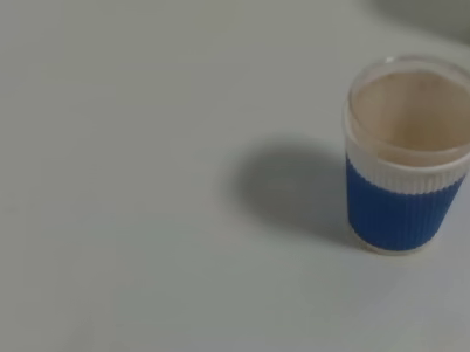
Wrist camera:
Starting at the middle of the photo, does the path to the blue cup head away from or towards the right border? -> Towards
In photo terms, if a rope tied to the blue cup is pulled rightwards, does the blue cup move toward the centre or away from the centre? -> Away from the centre
